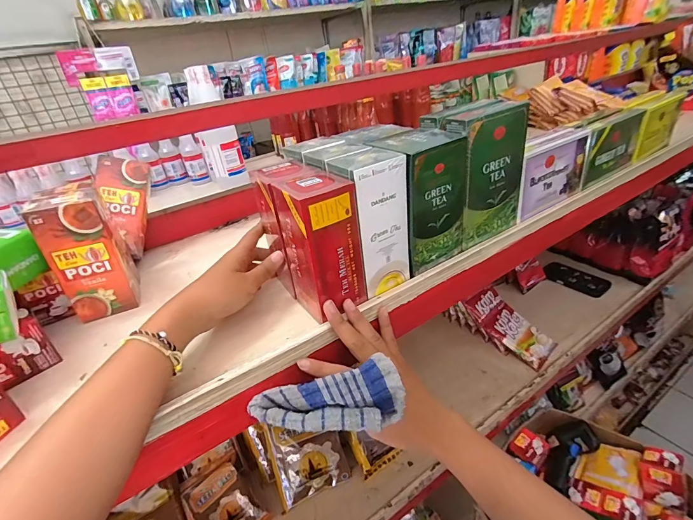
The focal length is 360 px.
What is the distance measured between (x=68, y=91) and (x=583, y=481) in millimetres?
2231

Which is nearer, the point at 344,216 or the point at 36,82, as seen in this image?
the point at 344,216

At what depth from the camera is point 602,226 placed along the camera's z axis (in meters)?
0.978

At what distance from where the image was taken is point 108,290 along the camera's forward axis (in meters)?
0.419

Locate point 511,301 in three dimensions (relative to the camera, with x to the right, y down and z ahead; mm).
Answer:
(468, 118, 1016)

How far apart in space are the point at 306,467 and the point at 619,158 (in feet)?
2.365

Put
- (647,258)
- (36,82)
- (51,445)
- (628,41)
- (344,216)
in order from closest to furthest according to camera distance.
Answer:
(51,445) → (344,216) → (647,258) → (628,41) → (36,82)

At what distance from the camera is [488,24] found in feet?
7.393

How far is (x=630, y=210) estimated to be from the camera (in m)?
0.959

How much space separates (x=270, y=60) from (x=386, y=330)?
1.631 m

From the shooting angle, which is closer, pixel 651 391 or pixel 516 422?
pixel 516 422

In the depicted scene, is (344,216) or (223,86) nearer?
(344,216)

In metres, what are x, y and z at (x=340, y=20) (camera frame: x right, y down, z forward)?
(-0.034, -1.341, 2.000)

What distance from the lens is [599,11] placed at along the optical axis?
4.305 feet

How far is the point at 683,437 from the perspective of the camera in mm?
1539

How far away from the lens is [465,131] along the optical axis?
37.5cm

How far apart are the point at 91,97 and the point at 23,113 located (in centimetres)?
51.7

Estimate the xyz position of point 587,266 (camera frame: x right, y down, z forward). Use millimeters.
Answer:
(695, 19, 1031)

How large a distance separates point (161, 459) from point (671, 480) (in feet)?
2.640

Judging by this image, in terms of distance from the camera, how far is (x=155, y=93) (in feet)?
4.723

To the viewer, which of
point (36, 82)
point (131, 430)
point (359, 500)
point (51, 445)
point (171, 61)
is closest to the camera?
point (51, 445)

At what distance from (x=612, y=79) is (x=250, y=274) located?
1.592m

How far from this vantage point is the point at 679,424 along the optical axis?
1.564m
